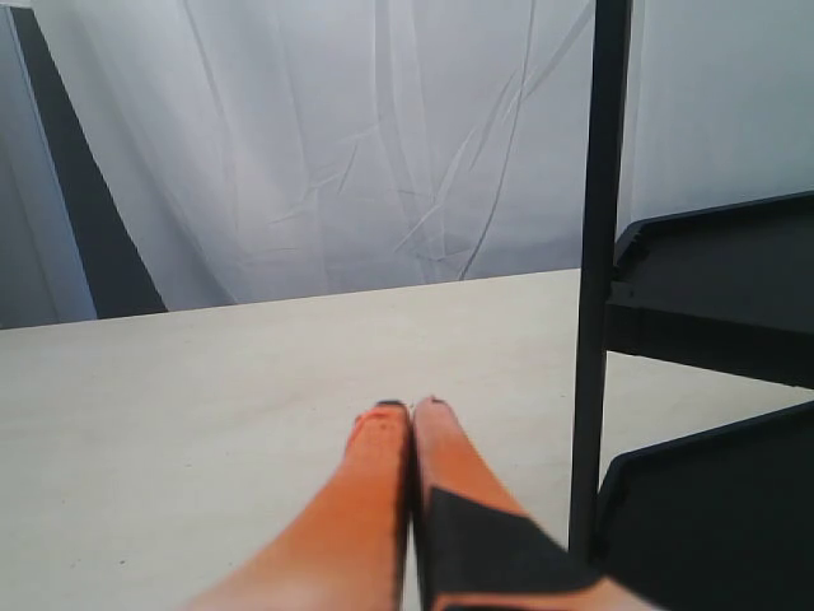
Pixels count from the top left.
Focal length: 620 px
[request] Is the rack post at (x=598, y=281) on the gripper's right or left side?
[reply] right
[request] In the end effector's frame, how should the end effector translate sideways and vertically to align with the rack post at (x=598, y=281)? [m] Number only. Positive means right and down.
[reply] 0.082, 0.025
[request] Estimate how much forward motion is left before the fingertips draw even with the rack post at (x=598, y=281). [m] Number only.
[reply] 0.151
